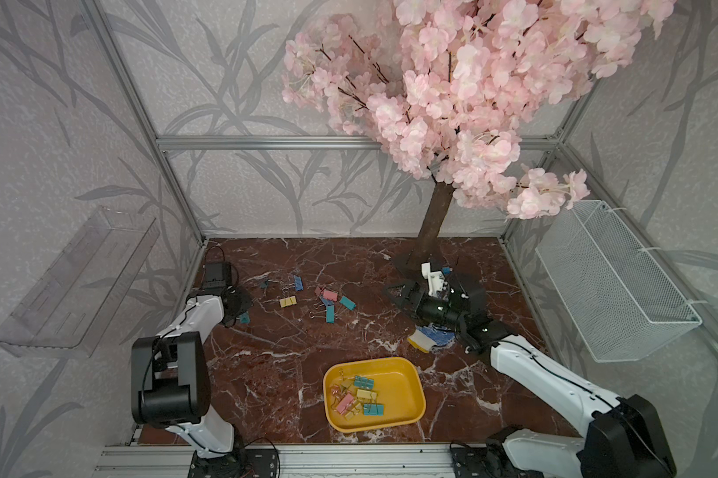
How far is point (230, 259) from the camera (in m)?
1.171
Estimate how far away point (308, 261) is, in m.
1.159
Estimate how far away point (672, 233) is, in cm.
66.0
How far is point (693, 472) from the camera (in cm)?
63.0
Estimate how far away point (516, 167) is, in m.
0.518
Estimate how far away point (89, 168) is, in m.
0.739
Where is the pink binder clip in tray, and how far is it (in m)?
(348, 399), 0.824 m
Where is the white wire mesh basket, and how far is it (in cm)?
(631, 311), 61.0 cm
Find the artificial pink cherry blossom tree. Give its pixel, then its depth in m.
(438, 91), 0.481 m
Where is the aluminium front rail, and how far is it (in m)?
(370, 466), 0.765 m
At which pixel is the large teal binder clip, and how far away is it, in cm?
(344, 300), 104.3 cm
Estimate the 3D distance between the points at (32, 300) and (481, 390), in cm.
102.7
